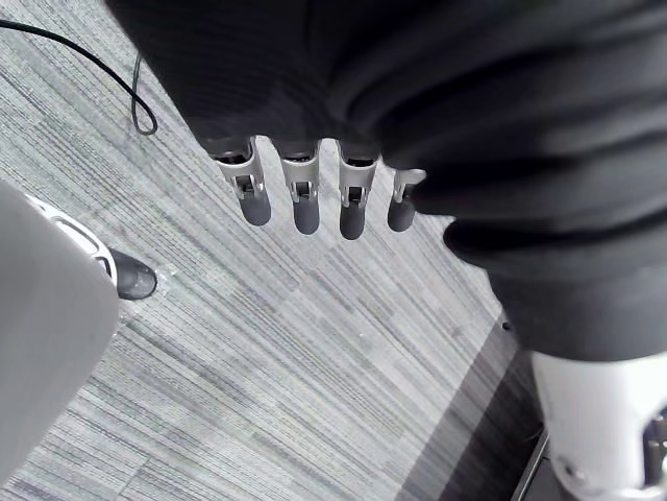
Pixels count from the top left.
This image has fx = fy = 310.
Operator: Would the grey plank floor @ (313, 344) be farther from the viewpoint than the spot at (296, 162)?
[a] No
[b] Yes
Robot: [b] Yes
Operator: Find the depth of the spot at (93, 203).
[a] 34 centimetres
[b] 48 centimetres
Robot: [b] 48 centimetres
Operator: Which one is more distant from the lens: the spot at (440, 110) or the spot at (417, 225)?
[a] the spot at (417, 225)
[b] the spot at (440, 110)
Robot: [a] the spot at (417, 225)
